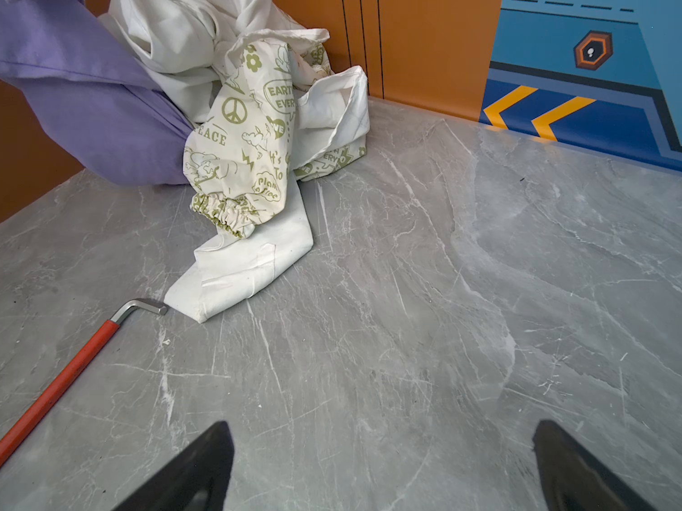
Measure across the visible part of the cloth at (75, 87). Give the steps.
True span ≈ 11.8 cm
Opposite edges: (44, 130), (112, 37)
Span in pixels = √((112 − 44)² + (130 − 37)²) = 115 px
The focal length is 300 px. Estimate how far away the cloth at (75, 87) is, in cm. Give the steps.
Distance = focal length × true span ÷ span in pixels = 300 × 11.8 ÷ 115 = 30.8 cm
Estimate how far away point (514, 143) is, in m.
0.489
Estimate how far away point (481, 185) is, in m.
0.440
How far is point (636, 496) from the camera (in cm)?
6.4
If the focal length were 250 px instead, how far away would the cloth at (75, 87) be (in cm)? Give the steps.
Distance = focal length × true span ÷ span in pixels = 250 × 11.8 ÷ 115 = 25.7 cm
